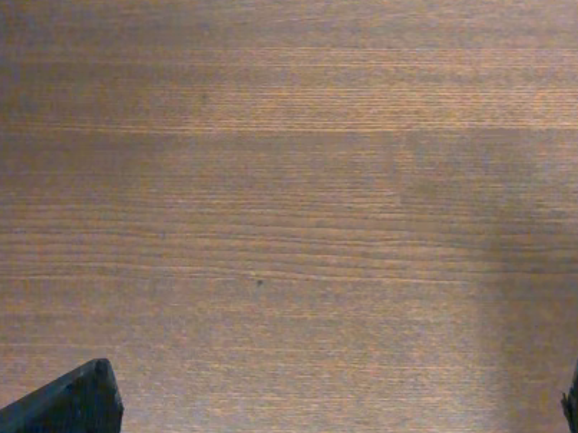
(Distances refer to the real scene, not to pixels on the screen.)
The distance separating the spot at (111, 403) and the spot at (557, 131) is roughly 0.314 meters.
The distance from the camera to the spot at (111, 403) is 0.098 meters.
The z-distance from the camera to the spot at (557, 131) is 0.300 meters.
